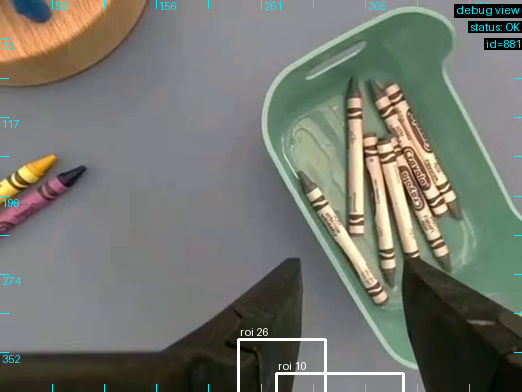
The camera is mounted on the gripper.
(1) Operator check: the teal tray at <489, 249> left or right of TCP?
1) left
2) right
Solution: 2)
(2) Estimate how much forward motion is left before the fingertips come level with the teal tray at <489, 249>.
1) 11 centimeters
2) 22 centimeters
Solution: 1)
